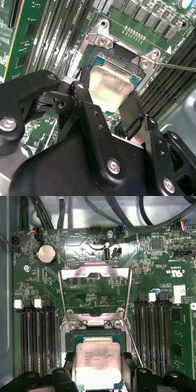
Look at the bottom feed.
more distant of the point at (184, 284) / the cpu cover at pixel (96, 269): point at (184, 284)
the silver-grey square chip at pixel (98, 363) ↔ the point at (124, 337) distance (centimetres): 4.0
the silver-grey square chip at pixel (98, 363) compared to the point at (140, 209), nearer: silver-grey square chip at pixel (98, 363)
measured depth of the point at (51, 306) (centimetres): 17.1
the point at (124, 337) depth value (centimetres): 17.4
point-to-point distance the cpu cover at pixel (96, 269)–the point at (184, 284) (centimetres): 10.9
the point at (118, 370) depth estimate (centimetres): 15.3
